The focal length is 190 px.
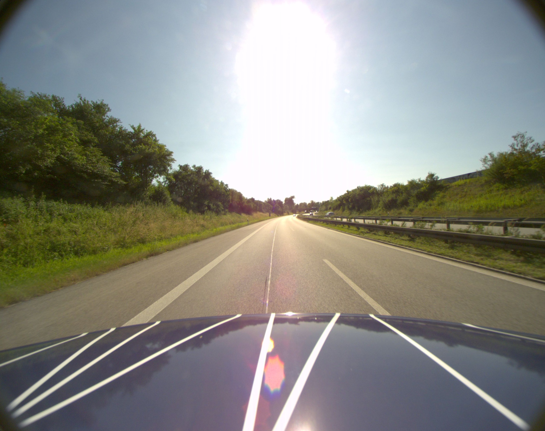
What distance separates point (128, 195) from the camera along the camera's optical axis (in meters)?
17.3

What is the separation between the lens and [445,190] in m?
31.7

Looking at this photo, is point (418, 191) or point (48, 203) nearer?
point (48, 203)

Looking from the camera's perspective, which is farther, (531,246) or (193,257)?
(193,257)

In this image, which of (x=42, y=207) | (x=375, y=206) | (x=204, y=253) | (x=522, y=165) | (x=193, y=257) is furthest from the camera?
(x=375, y=206)

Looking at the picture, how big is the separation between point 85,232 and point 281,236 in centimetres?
1136

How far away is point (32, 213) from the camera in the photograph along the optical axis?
346 inches

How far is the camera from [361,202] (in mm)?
57461

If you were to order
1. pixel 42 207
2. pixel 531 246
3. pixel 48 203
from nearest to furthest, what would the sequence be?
pixel 531 246 → pixel 42 207 → pixel 48 203

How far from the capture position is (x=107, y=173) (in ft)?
45.5

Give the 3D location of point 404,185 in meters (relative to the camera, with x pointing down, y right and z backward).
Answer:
(-6.60, 26.74, -39.17)

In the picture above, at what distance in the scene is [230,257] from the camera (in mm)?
7668

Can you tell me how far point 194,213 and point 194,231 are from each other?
9550 mm

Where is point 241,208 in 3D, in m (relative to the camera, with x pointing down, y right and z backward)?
(-3.03, -10.13, -61.03)

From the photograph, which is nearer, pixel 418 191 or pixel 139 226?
pixel 139 226

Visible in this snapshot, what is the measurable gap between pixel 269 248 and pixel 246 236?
5734 millimetres

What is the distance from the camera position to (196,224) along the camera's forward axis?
20637 mm

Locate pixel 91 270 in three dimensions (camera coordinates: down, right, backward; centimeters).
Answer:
(176, -612, -642)

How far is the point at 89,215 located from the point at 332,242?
1400cm

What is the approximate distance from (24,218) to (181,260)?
6.85 m

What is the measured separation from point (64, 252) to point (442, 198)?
42.0 meters

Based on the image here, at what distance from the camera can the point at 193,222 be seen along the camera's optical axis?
20.0 meters

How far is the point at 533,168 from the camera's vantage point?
1963 centimetres
